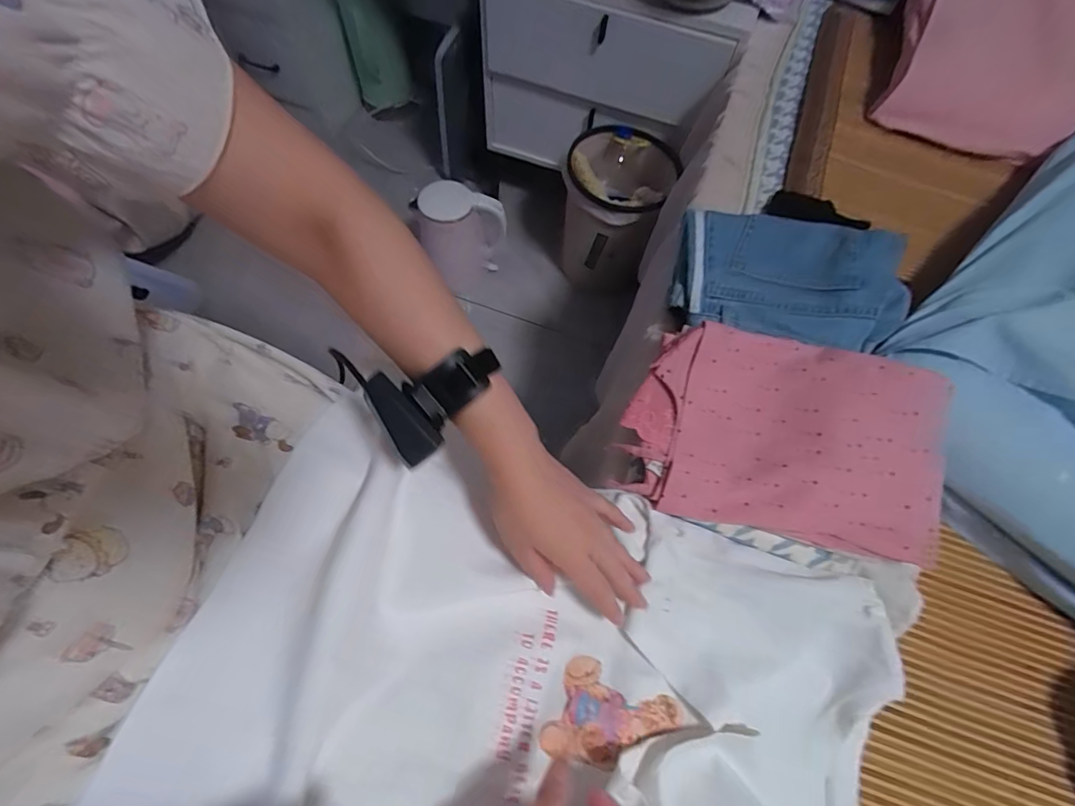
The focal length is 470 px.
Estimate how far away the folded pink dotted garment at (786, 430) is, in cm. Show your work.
Edges: (625, 408), (943, 474)
Physical span ≈ 29.8 cm
Span in the image = √((943 − 625)² + (474 − 408)²) = 325 px
Distance from the camera = focal length × physical span / span in the image = 470 × 29.8 / 325 = 43.1 cm
